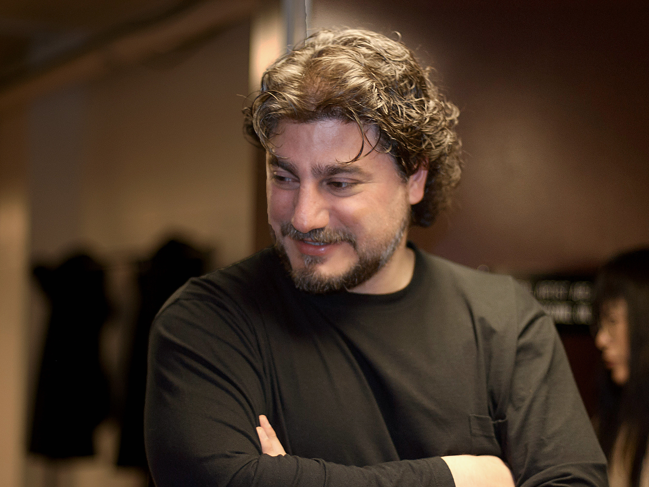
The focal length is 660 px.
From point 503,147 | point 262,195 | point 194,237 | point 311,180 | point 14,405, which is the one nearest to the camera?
point 311,180

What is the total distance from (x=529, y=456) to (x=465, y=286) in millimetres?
398

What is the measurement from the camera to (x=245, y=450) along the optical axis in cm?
116

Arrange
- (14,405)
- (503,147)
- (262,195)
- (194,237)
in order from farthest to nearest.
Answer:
(14,405) > (194,237) > (503,147) > (262,195)

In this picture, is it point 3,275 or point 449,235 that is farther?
point 3,275

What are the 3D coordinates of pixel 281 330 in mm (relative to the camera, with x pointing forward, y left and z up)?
(1345, 86, -176)

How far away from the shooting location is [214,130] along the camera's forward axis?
11.8 feet

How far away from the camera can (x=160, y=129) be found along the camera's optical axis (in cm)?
395

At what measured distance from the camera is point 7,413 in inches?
180

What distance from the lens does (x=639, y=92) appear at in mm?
2208

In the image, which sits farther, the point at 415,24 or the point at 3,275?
the point at 3,275

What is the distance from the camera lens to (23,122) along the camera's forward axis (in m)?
4.68

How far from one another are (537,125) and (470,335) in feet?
3.28

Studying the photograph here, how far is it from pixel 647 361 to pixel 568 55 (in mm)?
1019

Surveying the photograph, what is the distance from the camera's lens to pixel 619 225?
2233mm

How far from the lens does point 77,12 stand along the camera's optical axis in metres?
3.89

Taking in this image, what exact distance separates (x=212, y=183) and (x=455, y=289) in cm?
234

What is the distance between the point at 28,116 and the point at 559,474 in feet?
14.5

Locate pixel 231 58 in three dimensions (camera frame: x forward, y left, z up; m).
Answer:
(3.50, 0.49, 0.98)

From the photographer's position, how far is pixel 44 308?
454cm

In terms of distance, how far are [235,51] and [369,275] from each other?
7.93 feet

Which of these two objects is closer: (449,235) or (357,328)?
(357,328)

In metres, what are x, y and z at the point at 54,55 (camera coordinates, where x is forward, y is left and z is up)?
(4.37, 1.77, 1.24)
